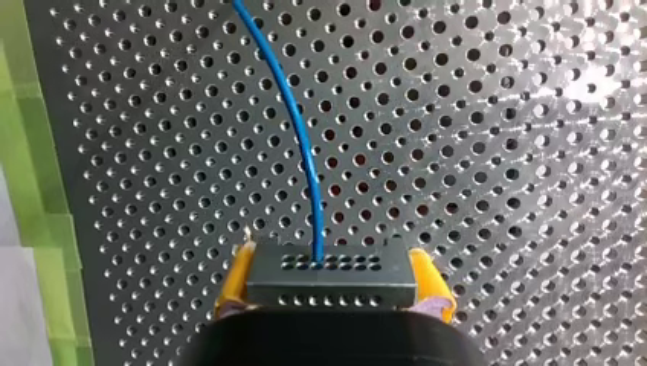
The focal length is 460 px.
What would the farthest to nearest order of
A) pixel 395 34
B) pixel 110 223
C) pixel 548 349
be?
1. pixel 110 223
2. pixel 548 349
3. pixel 395 34

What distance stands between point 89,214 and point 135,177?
51mm

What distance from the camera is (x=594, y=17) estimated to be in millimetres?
285

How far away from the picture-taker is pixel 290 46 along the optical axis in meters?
0.320

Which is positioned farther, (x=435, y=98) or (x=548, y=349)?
(x=548, y=349)

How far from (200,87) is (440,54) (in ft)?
0.552

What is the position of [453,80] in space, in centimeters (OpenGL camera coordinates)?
(8.5, 7.7, -30.4)

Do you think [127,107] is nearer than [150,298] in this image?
Yes

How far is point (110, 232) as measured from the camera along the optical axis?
0.365 metres

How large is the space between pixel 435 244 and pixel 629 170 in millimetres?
132

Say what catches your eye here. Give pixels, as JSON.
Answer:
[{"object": "single connector", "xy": [333, 284]}]

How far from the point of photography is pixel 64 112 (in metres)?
0.351

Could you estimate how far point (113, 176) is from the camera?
35.5 cm

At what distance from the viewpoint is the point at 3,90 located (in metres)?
0.355

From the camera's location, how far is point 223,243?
35.2 cm

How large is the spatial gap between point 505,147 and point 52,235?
35.4 centimetres

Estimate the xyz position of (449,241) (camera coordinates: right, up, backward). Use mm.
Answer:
(88, -33, -326)

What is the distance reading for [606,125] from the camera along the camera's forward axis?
0.972 feet
